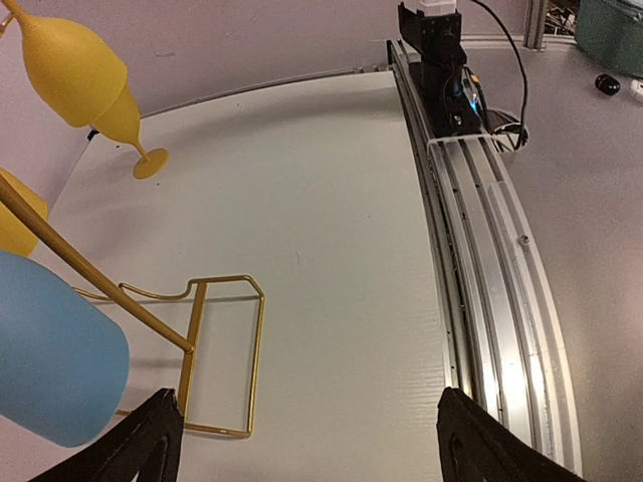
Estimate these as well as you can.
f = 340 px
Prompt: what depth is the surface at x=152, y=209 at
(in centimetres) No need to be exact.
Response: Roughly 49cm from the viewpoint.

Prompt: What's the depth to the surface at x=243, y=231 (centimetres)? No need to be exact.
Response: About 42cm from the camera.

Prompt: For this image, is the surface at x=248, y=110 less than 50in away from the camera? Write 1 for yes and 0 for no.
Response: 1

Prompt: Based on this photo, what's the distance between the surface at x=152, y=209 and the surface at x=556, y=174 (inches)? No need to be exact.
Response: About 23in.

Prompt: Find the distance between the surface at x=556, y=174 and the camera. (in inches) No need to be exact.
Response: Its depth is about 14in.

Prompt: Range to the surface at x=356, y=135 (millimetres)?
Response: Roughly 482mm.

